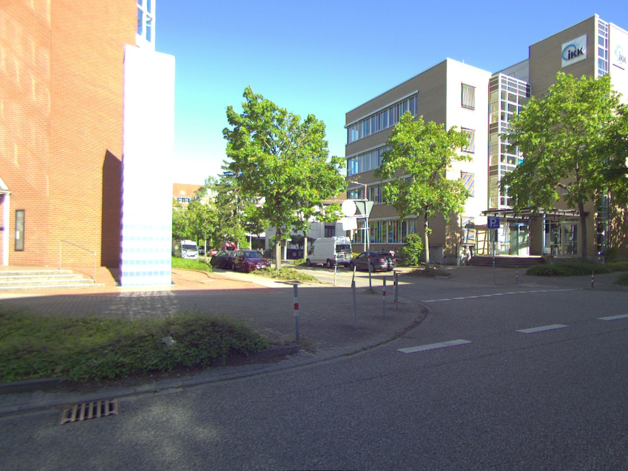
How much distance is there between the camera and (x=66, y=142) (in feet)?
55.4

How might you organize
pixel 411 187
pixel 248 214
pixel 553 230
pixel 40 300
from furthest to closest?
pixel 248 214 → pixel 553 230 → pixel 411 187 → pixel 40 300

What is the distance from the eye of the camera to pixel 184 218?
50162mm

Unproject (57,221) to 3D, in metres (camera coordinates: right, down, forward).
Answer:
(-10.82, -0.58, 16.58)

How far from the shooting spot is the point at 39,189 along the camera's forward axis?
637 inches

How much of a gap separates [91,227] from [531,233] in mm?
35080

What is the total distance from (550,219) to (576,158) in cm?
1419

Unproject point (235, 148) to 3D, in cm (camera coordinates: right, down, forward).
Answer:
(-397, -422, 1969)

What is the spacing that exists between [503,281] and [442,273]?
13.0 ft

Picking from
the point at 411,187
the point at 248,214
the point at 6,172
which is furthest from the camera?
the point at 248,214

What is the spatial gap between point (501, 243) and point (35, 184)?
1327 inches

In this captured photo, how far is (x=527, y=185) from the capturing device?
78.6 feet

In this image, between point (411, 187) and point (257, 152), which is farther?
point (411, 187)

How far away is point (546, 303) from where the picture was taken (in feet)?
34.4

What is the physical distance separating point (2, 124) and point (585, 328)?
71.1 ft

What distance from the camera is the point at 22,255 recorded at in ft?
53.8

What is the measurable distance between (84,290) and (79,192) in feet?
25.9

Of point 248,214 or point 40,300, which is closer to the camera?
point 40,300

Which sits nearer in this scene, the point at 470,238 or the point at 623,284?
the point at 623,284

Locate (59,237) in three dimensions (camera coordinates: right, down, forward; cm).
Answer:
(-1070, 8, 1656)

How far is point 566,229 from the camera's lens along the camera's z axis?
35261mm

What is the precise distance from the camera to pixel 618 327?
7231mm

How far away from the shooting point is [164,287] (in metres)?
12.5
